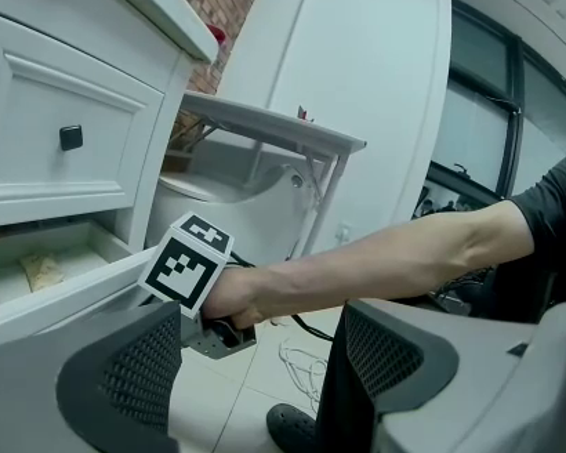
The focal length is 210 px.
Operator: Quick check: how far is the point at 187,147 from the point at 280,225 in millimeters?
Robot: 707
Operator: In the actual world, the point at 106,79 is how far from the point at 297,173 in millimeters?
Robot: 663
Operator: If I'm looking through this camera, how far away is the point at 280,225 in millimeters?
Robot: 756
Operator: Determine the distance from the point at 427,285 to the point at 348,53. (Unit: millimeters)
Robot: 1424
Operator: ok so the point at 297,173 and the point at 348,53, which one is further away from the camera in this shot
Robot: point at 348,53
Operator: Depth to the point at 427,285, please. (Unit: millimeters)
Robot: 224
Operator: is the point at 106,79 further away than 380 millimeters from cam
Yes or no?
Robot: No.
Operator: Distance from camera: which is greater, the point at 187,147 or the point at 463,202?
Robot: point at 463,202
